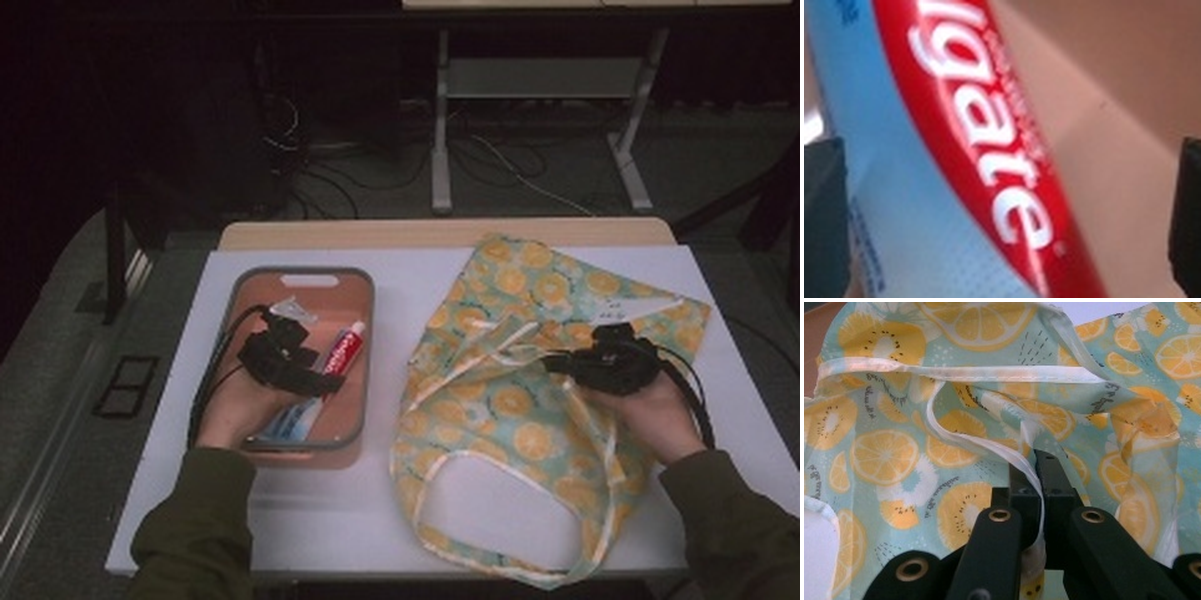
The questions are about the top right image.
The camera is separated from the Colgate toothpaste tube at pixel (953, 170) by 102 mm.
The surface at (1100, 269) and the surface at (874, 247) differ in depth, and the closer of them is the surface at (874, 247).
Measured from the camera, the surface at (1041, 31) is 152 mm away.
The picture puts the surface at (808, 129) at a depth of 135 mm.
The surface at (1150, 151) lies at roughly 149 mm from the camera.
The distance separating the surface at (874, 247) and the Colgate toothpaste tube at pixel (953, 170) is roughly 22 mm.
